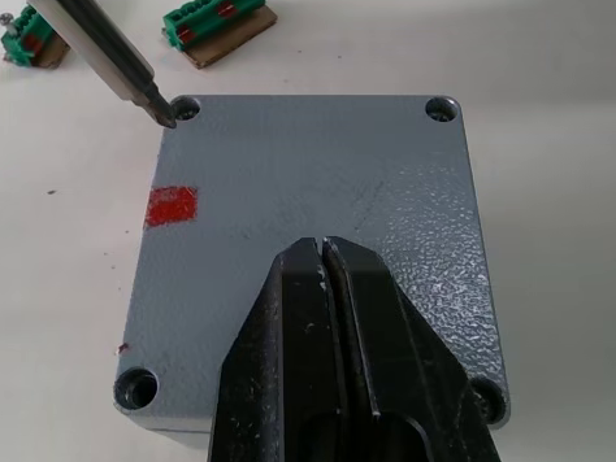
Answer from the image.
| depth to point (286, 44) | 9 inches |
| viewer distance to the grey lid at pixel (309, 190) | 4 inches |
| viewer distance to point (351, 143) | 5 inches |
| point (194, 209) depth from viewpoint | 4 inches |
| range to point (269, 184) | 4 inches |
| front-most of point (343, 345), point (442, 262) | point (343, 345) |
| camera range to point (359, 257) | 4 inches |
